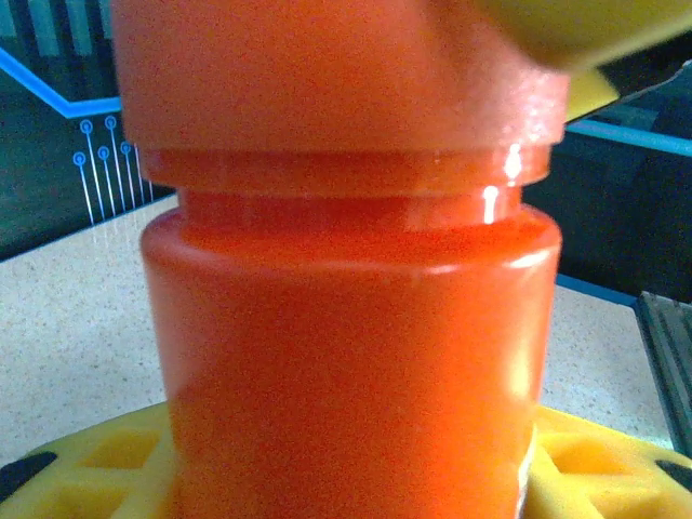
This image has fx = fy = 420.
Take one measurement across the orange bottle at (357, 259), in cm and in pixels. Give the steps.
Actual size ≈ 4.9 cm
Opposite edges: (145, 259), (556, 259)
Size in the image = 556 - 145 = 411 px
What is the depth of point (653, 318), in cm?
55.0
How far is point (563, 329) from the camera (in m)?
0.506
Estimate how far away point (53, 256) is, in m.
0.501
